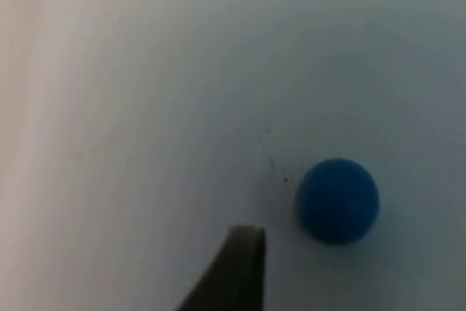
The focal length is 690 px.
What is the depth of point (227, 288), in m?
0.09
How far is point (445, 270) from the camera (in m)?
0.35
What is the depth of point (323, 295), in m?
0.35
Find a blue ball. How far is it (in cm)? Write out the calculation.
Pixel: (336, 202)
Opposite edges: (337, 159), (337, 244)
Apparent size = 244 − 159 = 85 px
Actual size ≈ 4.5 cm
Depth = focal length × actual size / apparent size = 690 × 4.5 / 85 = 36.5 cm
